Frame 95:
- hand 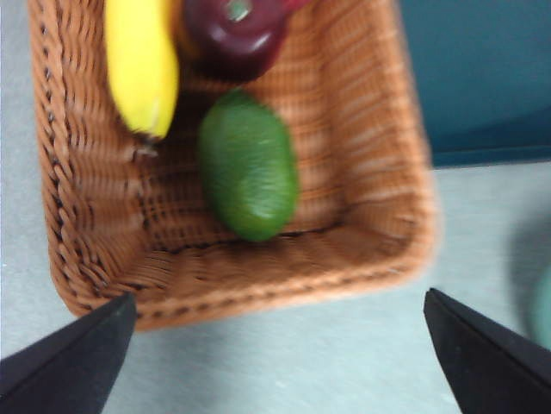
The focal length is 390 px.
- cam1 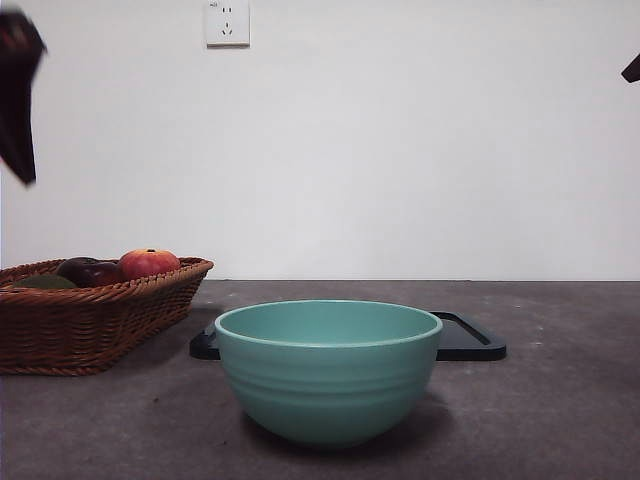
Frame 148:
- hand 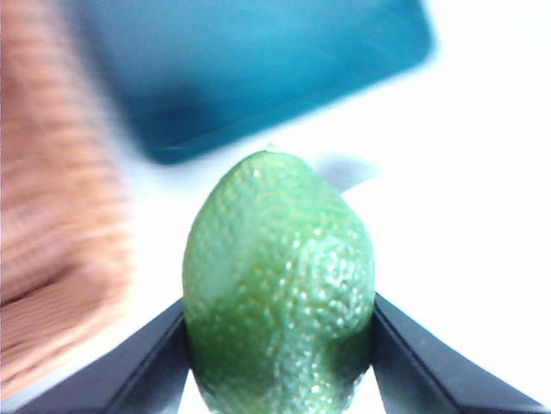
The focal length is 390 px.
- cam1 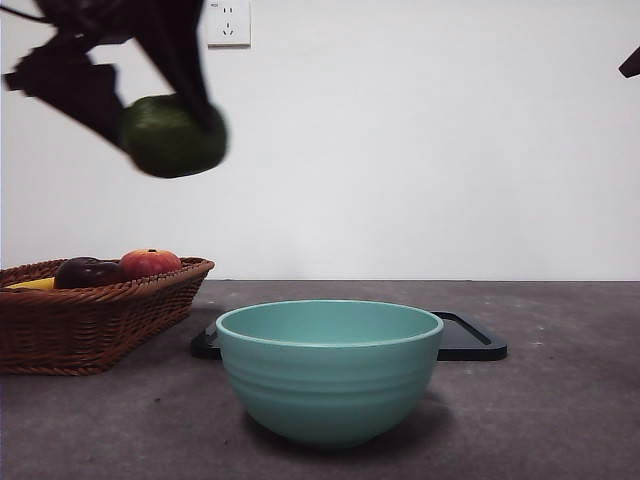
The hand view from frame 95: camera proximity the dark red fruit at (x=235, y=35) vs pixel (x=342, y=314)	dark red fruit at (x=235, y=35)
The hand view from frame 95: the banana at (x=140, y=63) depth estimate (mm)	209
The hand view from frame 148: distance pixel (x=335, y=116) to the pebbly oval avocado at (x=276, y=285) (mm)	253
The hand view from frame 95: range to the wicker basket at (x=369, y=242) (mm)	229
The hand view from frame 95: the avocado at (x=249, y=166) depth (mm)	204
